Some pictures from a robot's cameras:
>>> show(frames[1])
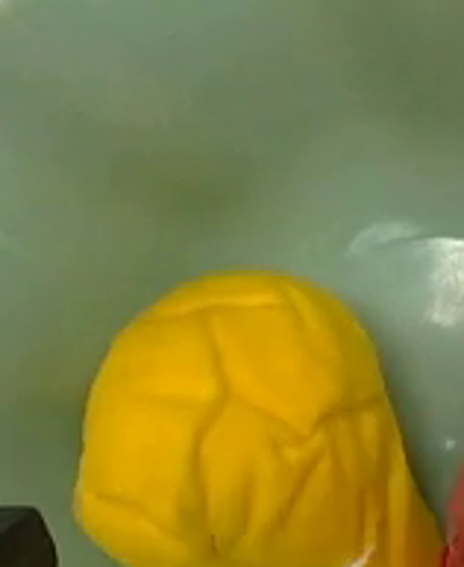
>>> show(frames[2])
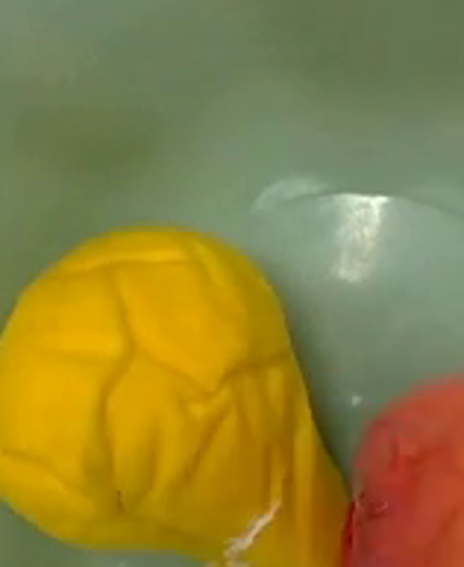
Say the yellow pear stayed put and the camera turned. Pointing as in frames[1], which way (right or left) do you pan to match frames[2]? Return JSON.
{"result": "right"}
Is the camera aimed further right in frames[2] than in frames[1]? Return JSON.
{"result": "yes"}
